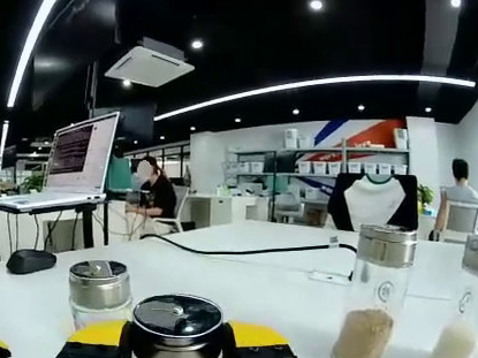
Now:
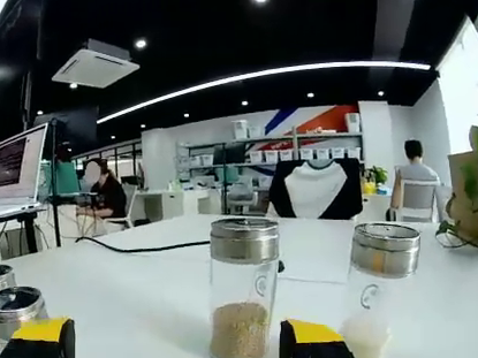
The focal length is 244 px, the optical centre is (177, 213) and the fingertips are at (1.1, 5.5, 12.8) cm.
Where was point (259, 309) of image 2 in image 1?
[384, 314]
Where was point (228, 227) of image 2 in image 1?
[376, 228]
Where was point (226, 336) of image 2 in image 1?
[358, 341]
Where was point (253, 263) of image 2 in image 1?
[395, 266]
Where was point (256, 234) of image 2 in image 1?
[401, 237]
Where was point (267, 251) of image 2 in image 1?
[408, 255]
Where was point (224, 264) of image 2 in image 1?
[371, 265]
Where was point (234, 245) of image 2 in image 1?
[379, 247]
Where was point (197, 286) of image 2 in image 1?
[299, 293]
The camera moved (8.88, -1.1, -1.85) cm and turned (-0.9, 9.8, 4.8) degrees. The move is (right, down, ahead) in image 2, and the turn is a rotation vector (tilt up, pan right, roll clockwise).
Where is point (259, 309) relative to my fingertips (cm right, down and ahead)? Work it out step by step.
Match in image 1: (384, 314)
Lens distortion: too large to triangulate
Depth ≈ 16.5 cm
Right of the camera ≈ 6.2 cm
Down from the camera ≈ 7.1 cm
Offset = (right, down, depth) - fingertips = (6.2, 7.1, 16.5) - (1.1, 5.5, 12.8) = (5.1, 1.6, 3.7) cm
Would the fingertips close on that exact spot? no
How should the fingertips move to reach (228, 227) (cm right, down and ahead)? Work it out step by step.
Match in image 1: (376, 228)
Lens distortion: too large to triangulate
Depth ≈ 16.8 cm
Right of the camera = (x - centre x) · depth / focal length = (228 - 177) · 16.8 / 244 = 3.5 cm
Down from the camera = (y - centre y) · depth / focal length = (227 - 213) · 16.8 / 244 = 1.0 cm
Offset = (right, down, depth) - fingertips = (3.5, 1.0, 16.8) - (1.1, 5.5, 12.8) = (2.4, -4.5, 4.0) cm
Would the fingertips close on that exact spot? no
